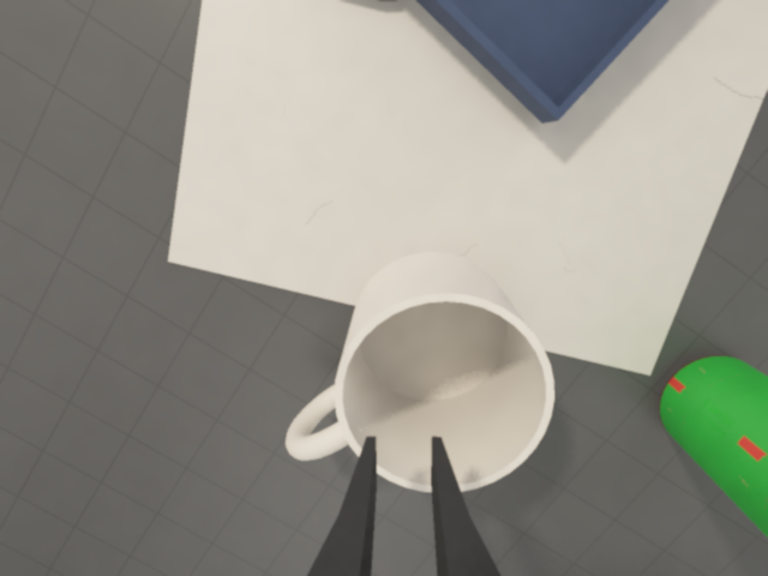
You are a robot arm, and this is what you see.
- planar gripper move to pixel (525, 525): 7 centimetres to the right, 12 centimetres down
- alignment offset from the tool axis to pixel (37, 303): 19 centimetres to the left, 1 centimetre up
- measured fingertip distance to the mug: 11 centimetres
- lateral correction for pixel (204, 402): left
- gripper advance to level with pixel (37, 303): 11 centimetres
